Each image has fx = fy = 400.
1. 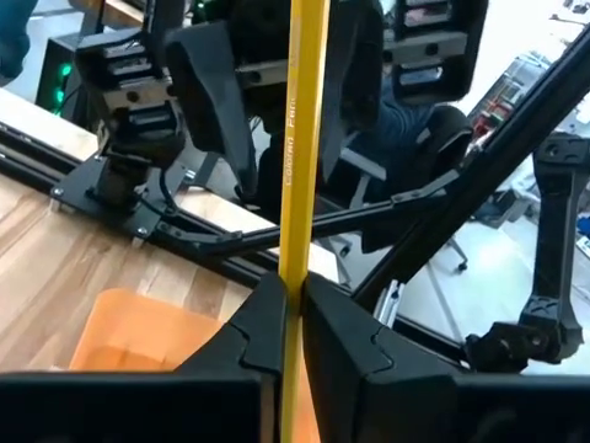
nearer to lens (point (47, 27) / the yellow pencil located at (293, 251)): yellow pencil located at (293, 251)
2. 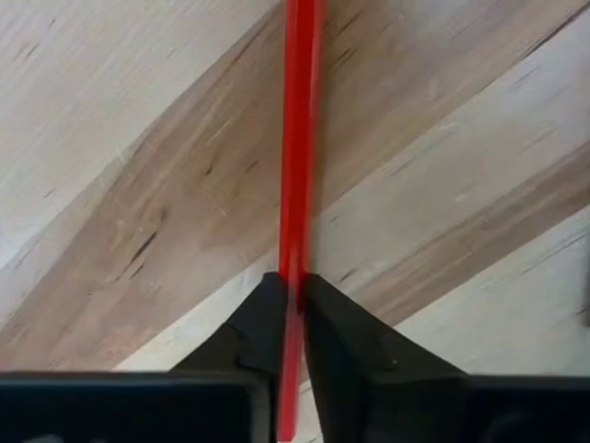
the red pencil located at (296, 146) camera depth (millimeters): 92
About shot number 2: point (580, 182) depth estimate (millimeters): 104
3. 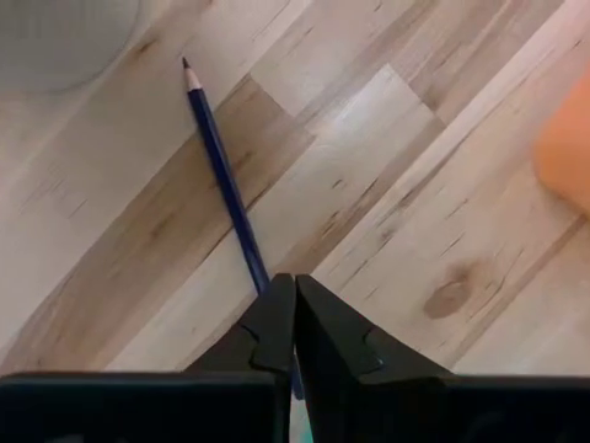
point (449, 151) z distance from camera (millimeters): 202
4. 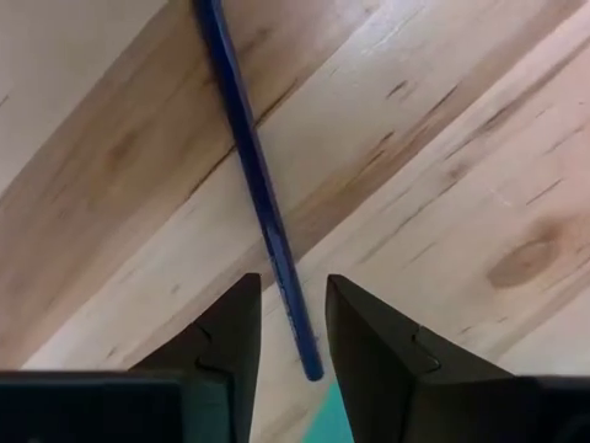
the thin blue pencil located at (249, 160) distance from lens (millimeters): 124
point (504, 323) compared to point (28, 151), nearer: point (28, 151)
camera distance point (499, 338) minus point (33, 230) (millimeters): 46
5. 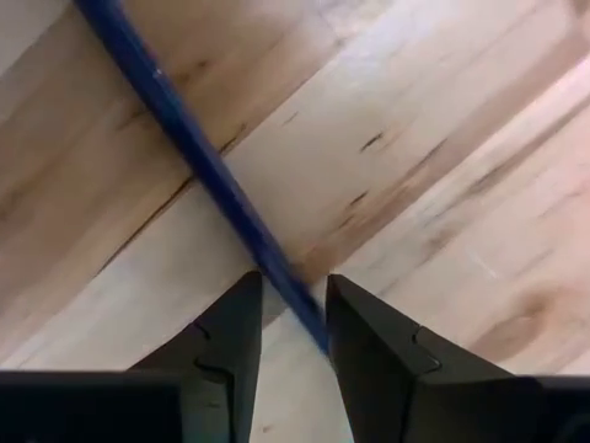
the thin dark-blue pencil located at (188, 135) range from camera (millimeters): 87
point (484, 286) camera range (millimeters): 124
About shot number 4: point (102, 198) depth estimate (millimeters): 123
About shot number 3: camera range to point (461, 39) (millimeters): 195
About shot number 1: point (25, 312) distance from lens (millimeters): 343
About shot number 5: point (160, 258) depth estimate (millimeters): 96
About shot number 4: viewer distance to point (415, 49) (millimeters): 123
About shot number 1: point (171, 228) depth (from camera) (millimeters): 507
